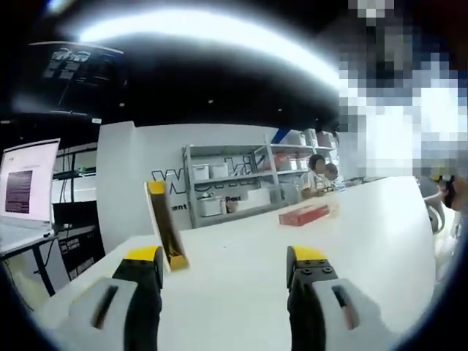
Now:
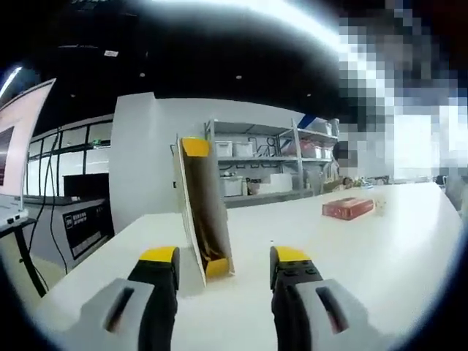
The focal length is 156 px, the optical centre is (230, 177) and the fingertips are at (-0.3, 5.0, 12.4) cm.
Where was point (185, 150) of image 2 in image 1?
[149, 189]
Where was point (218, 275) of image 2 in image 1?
[179, 268]
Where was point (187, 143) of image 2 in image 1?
[151, 185]
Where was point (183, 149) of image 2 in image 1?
[148, 189]
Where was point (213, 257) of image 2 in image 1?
[174, 255]
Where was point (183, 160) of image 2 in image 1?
[150, 196]
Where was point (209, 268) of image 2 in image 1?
[172, 262]
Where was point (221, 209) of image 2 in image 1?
[177, 229]
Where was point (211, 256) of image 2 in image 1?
[173, 254]
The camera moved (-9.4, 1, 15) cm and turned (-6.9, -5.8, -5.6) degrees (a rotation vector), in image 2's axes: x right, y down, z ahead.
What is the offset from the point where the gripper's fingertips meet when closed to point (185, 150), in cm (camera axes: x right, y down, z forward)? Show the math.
Same point in image 1: (149, 189)
Lens distortion: too large to triangulate
Estimated depth ≈ 22.2 cm
Right of the camera ≈ -6.8 cm
Down from the camera ≈ -4.0 cm
From the fingertips = (right, down, depth) - fingertips = (-6.8, -4.0, 22.2) - (-0.3, 5.0, 12.4) = (-6.5, -9.0, 9.8) cm
Between the fingers? no
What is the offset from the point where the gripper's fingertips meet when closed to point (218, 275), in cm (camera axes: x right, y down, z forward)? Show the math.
Same point in image 1: (179, 268)
Lens distortion: too large to triangulate
Estimated depth ≈ 25.1 cm
Right of the camera ≈ -2.4 cm
Down from the camera ≈ 18.3 cm
From the fingertips = (right, down, depth) - fingertips = (-2.4, 18.3, 25.1) - (-0.3, 5.0, 12.4) = (-2.1, 13.3, 12.7) cm
Between the fingers? no
